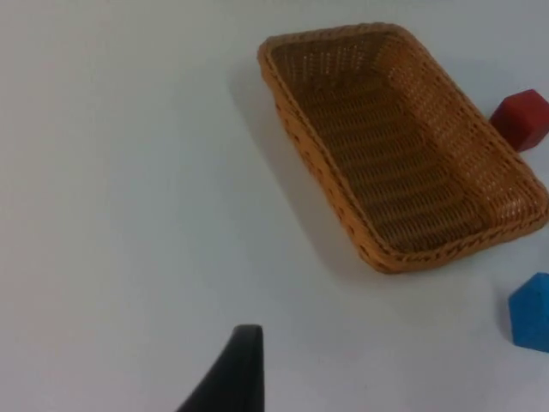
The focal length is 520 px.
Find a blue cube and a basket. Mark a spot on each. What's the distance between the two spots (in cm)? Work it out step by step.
Blue cube: at (532, 312), depth ≈ 45.1 cm
Basket: at (283, 103), depth ≈ 50.2 cm
Gap in the image plane ≈ 28.3 cm
Depth gap = 50.2 - 45.1 = 5.1 cm
Total distance = √(gap in the image plane² + depth gap²) = √(28.3² + 5.1²) = 28.8 cm
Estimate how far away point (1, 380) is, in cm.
37.2
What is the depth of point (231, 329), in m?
0.426
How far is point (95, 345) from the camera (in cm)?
39.9
